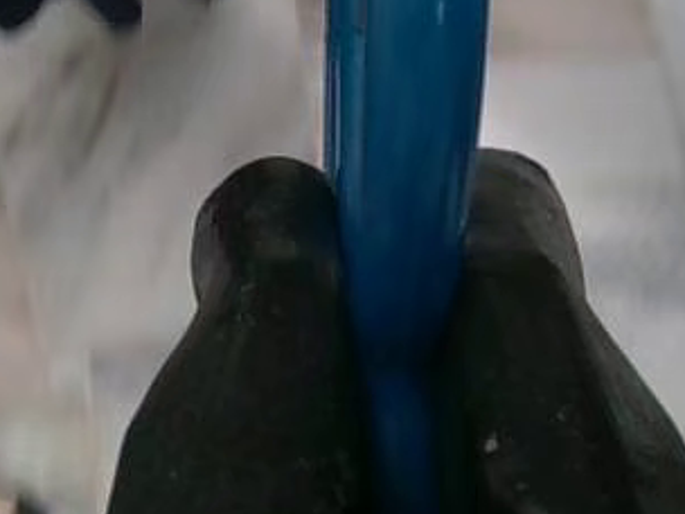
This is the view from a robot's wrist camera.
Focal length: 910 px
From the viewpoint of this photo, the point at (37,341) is 33.1in away.
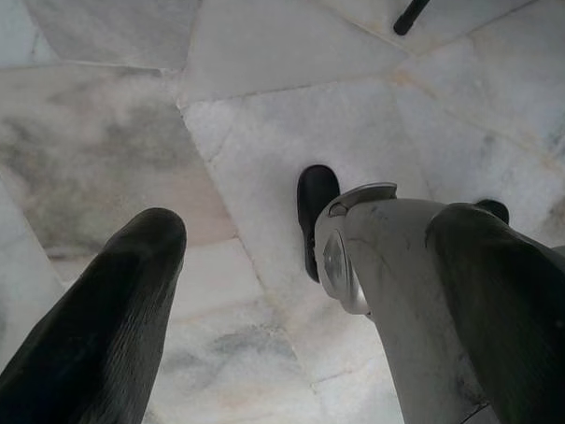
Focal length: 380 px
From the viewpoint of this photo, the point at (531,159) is 23.1in away.
